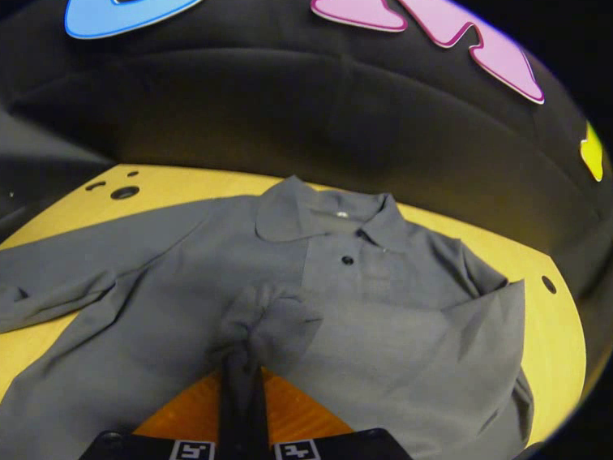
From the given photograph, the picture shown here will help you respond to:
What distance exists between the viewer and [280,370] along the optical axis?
0.516 feet

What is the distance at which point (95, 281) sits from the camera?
0.563 ft

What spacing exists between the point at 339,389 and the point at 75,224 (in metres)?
0.411

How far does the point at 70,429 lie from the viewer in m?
0.067

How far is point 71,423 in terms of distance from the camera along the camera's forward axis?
7.3 centimetres

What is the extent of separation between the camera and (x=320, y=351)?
0.182 meters

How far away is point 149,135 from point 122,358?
0.443 metres

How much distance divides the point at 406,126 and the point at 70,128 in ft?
2.139

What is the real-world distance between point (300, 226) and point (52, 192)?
593 mm

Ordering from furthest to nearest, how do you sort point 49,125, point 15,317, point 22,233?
point 49,125, point 22,233, point 15,317

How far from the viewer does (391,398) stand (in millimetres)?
148

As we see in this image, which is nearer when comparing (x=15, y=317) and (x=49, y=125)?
(x=15, y=317)

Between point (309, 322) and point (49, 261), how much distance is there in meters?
0.277

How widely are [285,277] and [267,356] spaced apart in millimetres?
103

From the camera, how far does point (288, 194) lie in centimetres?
39.5

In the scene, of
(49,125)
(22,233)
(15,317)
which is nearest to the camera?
(15,317)

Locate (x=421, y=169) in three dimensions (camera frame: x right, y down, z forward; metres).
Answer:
(0.209, -0.124, 0.421)

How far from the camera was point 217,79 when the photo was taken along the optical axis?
1.039 ft

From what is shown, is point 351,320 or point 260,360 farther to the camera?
point 351,320

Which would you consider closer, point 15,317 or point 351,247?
point 15,317

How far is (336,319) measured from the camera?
0.217 m

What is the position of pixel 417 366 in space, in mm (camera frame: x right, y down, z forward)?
(103, 122, 179)

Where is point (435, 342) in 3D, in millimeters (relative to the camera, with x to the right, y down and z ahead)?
(129, 110, 204)
